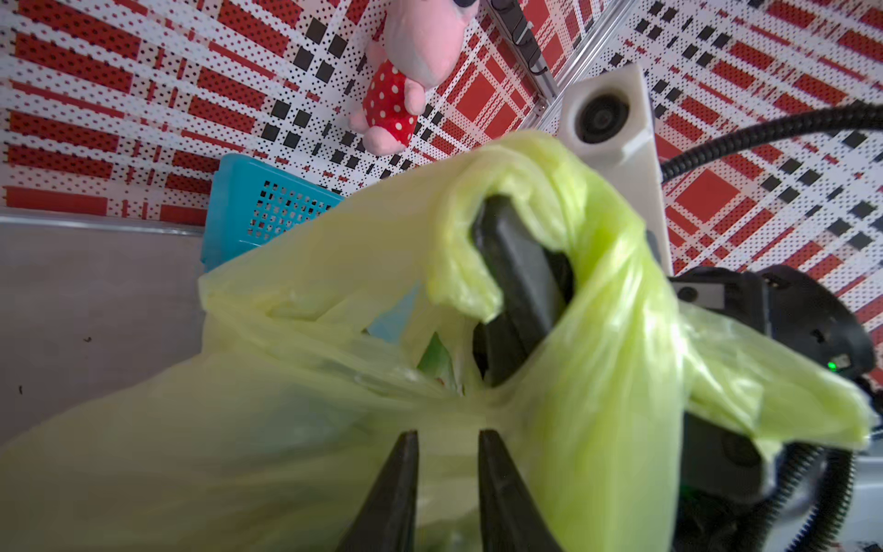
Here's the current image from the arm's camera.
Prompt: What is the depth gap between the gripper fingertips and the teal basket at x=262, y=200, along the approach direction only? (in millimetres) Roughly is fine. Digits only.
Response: 355

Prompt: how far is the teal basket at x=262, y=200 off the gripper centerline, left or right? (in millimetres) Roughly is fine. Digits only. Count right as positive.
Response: -250

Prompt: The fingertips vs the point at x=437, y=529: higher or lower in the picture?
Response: higher

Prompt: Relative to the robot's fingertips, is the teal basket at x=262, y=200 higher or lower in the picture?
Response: higher

